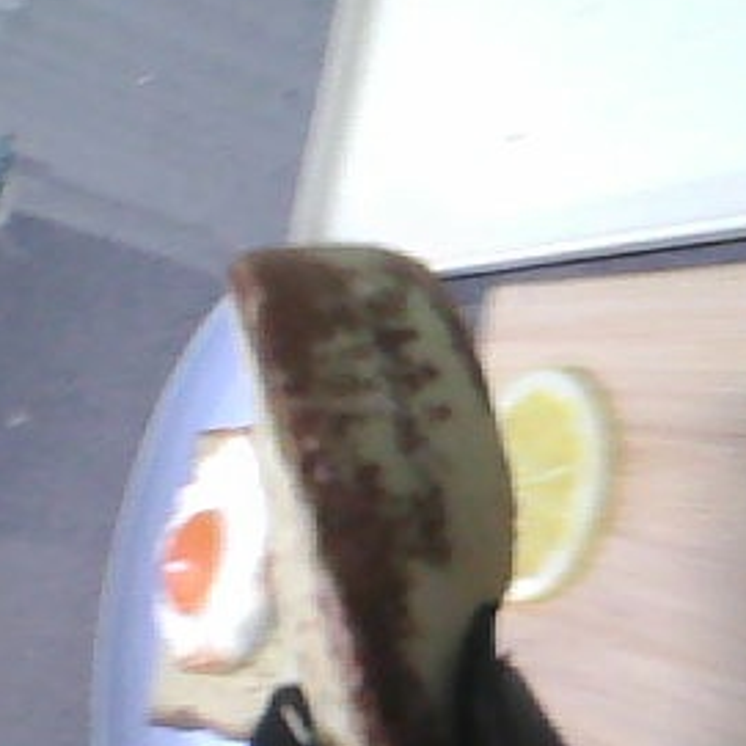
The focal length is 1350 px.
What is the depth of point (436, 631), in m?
0.102
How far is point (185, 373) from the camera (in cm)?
54.9
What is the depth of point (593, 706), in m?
0.295
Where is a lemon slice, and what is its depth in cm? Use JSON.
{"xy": [554, 419], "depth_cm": 32.9}
